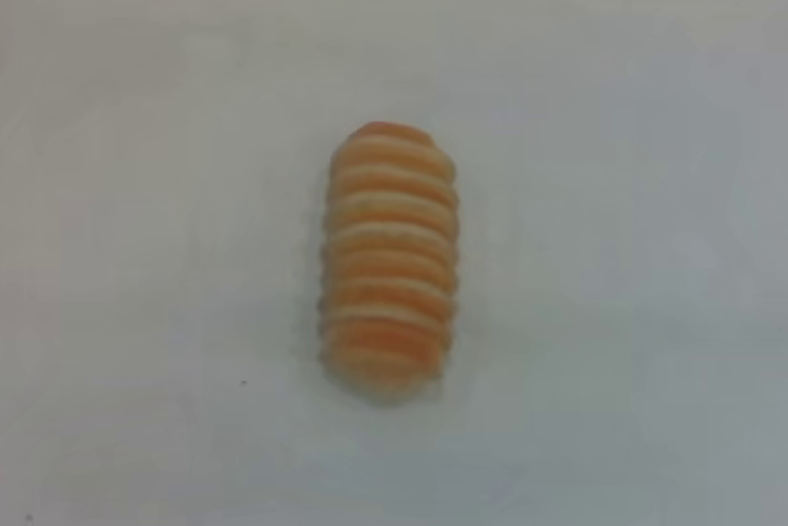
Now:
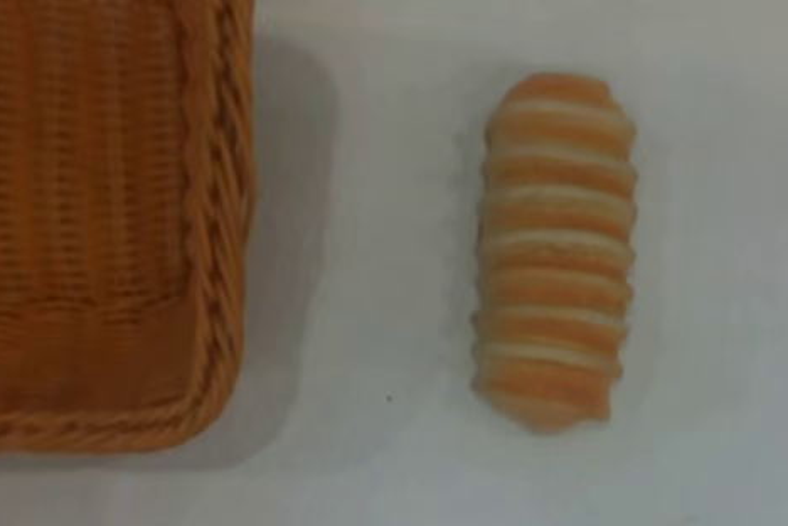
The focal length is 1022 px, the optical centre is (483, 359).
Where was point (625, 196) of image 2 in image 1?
[448, 207]
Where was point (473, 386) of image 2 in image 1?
[318, 359]
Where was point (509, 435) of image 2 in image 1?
[354, 411]
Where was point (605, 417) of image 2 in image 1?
[439, 377]
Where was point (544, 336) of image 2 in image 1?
[381, 301]
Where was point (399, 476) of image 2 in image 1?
[251, 447]
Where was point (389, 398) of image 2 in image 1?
[243, 383]
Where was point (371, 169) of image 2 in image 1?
[230, 207]
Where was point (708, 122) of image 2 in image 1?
[517, 174]
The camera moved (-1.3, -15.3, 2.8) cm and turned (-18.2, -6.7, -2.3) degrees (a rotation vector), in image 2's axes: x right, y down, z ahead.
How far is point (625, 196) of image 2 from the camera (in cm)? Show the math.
Match in image 1: (448, 207)
Lens distortion: small
Without the rotation = (448, 207) rotated by (18.2, 6.7, 2.3) degrees = (585, -155)
Disparity in y = -155 - 196 = -351 px
Pixels from centre = -155 - 359 = -514 px
Depth = (focal length * move down - pixels from centre * move ahead) / disparity = (1022 * (-15.3) - (-514) * 2.8) / (-351) = (-15636.6 - (-1439.2)) / (-351) = -14197.4 / (-351) = 40.4 cm
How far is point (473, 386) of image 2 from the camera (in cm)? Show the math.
Match in image 1: (318, 359)
Lens distortion: small
Without the rotation = (318, 359) rotated by (18.2, 6.7, 2.3) degrees = (441, 20)
Disparity in y = 20 - 386 = -366 px
Pixels from centre = 20 - 359 = -339 px
Depth = (focal length * move down - pixels from centre * move ahead) / disparity = (1022 * (-15.3) - (-339) * 2.8) / (-366) = (-15636.6 - (-949.2)) / (-366) = -14687.4 / (-366) = 40.1 cm
